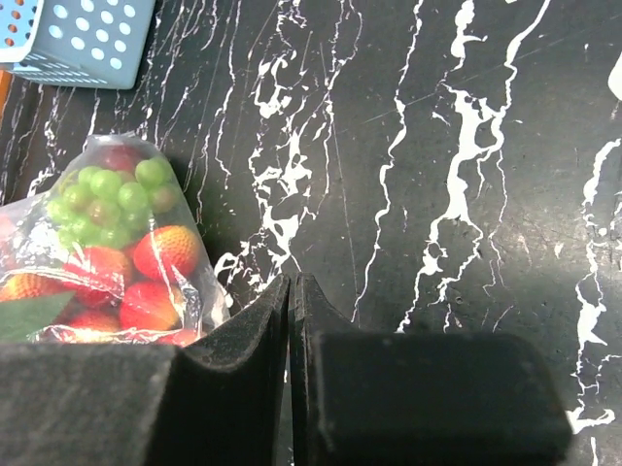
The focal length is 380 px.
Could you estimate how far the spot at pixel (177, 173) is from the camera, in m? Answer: 0.292 meters
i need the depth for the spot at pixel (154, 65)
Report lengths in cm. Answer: 32.6 centimeters
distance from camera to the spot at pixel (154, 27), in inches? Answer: 13.1 inches
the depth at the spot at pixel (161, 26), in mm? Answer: 326 millimeters
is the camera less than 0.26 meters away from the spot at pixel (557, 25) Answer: yes
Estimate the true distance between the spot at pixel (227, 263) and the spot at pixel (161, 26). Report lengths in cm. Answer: 22.4 centimeters
